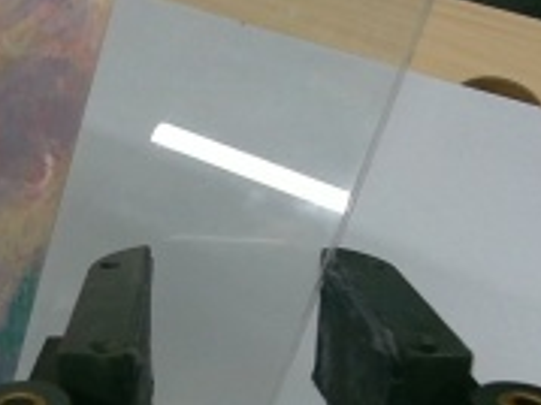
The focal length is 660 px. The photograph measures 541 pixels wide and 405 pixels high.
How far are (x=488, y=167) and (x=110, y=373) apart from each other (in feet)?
0.963

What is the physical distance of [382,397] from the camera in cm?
7.6

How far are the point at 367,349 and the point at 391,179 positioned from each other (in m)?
0.253

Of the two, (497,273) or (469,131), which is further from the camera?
(469,131)

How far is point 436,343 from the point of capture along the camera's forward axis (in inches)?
3.00

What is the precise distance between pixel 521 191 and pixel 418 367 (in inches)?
10.77

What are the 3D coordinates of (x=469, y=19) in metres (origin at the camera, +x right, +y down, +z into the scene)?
(0.121, -0.112, 0.440)

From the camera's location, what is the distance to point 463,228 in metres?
0.314

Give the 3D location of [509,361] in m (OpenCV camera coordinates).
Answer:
(0.095, 0.065, 0.275)

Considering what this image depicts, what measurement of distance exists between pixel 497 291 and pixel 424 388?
0.770 feet

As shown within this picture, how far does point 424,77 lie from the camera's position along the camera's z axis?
1.222 ft

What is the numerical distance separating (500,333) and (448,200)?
69 millimetres

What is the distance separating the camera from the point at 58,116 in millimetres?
127

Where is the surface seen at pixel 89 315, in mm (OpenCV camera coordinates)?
(-23, 14, 79)

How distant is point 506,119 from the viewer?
0.354 meters

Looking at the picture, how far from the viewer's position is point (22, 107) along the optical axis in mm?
128

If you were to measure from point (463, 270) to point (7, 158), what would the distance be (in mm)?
223

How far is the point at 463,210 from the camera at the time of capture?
0.320 metres

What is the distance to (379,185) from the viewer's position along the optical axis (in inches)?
12.87
